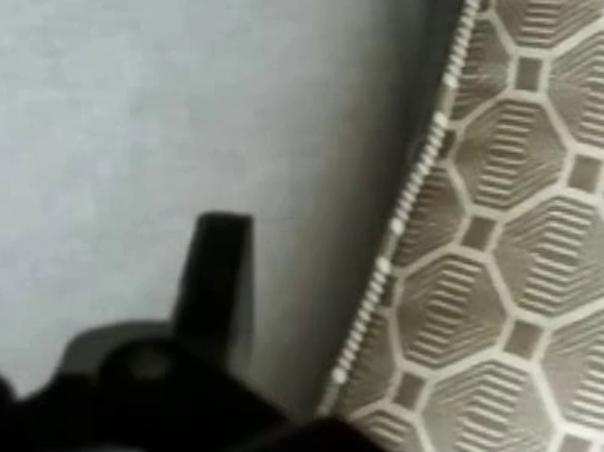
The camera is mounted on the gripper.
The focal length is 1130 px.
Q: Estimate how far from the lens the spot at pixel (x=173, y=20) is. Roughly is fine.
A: Roughly 51 cm
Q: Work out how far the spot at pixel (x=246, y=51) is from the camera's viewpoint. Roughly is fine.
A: Roughly 52 cm
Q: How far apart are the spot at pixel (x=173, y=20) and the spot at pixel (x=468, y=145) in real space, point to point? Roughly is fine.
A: Roughly 15 cm
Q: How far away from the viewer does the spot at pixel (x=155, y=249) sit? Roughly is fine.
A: Roughly 50 cm
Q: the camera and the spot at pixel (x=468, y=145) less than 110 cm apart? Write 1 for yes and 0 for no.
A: 1
